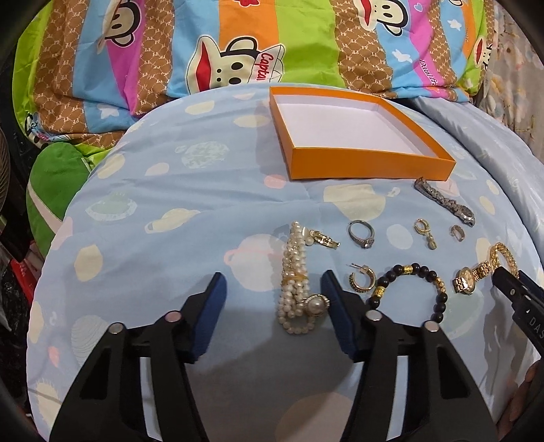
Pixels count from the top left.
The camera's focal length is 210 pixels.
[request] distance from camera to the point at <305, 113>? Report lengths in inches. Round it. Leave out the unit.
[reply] 11
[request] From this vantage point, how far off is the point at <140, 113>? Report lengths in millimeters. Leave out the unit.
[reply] 371
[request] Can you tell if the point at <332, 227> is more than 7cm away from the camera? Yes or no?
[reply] yes
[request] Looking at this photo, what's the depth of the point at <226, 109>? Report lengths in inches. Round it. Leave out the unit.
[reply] 11
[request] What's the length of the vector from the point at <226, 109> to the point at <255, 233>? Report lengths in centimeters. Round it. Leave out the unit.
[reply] 23
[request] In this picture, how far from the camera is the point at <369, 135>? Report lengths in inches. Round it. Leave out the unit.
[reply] 10
